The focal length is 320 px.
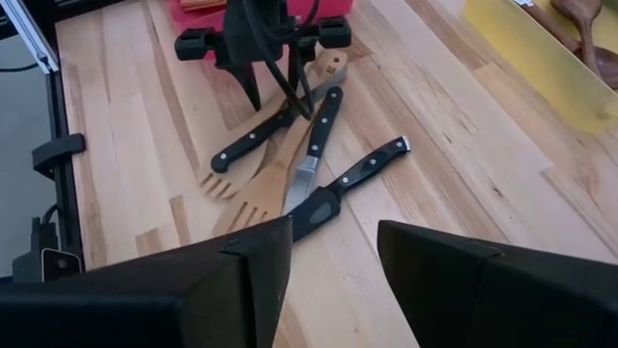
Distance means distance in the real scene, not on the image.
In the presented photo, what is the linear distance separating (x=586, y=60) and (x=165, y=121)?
0.512 metres

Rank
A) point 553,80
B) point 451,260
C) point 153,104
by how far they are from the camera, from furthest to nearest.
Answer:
1. point 153,104
2. point 553,80
3. point 451,260

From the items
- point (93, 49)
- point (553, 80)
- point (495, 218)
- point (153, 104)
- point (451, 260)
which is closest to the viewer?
point (451, 260)

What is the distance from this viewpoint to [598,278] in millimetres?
48

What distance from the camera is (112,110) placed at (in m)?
0.420

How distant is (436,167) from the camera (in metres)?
0.353

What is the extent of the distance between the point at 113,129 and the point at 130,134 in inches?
1.05

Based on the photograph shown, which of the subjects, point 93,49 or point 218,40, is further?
point 93,49

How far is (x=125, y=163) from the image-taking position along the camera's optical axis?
0.382 m

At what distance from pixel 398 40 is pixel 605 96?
0.237 metres

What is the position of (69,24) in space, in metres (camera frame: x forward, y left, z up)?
(0.505, 0.377, 0.235)

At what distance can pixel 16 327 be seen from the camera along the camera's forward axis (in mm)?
36

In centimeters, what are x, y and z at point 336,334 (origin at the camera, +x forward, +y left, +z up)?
(28.7, -2.4, -14.4)

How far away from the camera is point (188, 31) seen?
35.2cm

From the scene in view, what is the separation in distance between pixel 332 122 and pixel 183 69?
0.228 meters

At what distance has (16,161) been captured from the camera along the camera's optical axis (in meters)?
1.347

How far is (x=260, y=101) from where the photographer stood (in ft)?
1.337

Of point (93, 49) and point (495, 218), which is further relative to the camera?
point (93, 49)

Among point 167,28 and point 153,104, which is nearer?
point 153,104

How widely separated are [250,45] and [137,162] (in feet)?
0.671

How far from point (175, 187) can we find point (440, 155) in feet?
0.984

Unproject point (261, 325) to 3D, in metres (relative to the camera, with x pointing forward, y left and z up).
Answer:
(0.072, 0.011, -0.034)

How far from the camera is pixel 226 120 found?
0.400 meters
